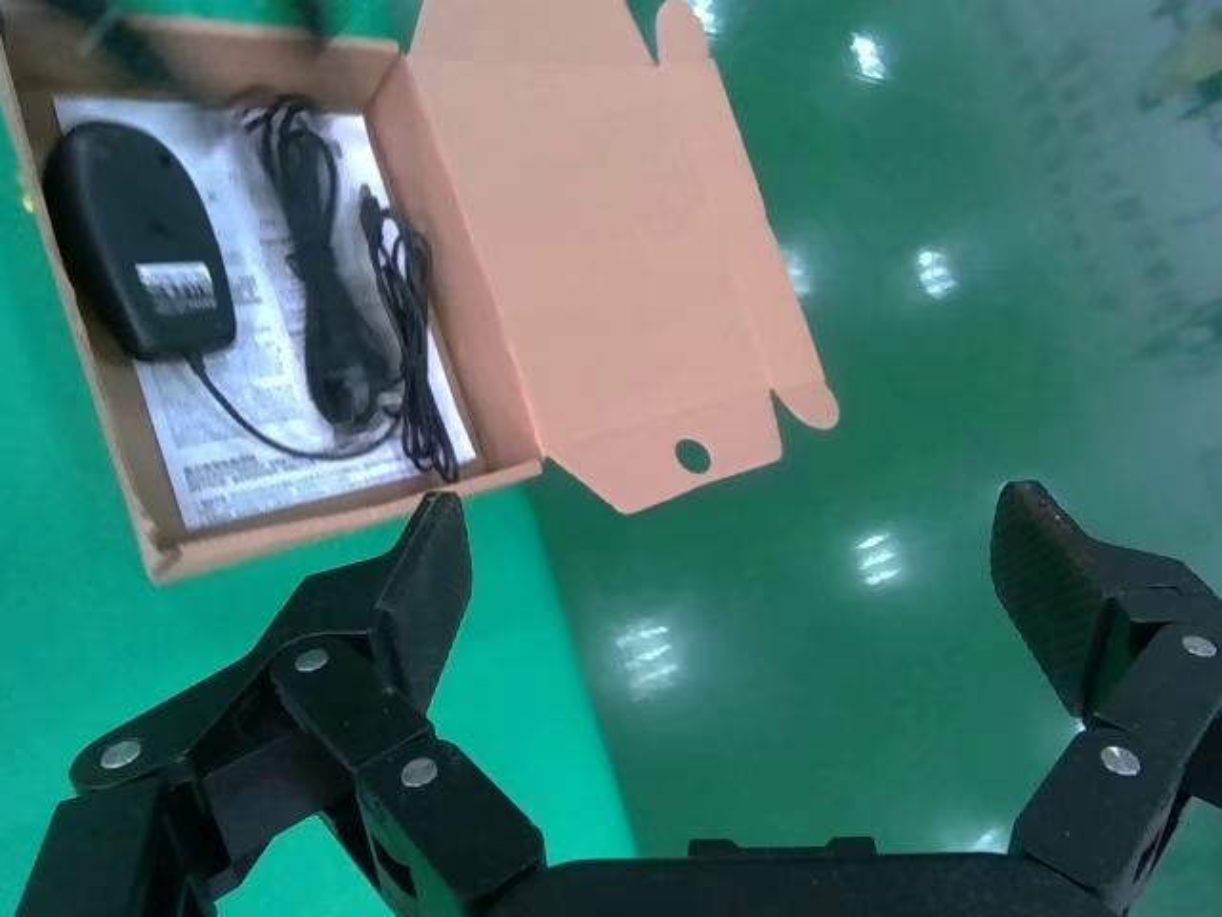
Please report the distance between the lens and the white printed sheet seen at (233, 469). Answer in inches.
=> Around 15.2 in
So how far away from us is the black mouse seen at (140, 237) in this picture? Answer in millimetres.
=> Around 368 mm
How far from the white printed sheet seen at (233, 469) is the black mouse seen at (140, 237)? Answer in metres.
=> Around 0.110 m
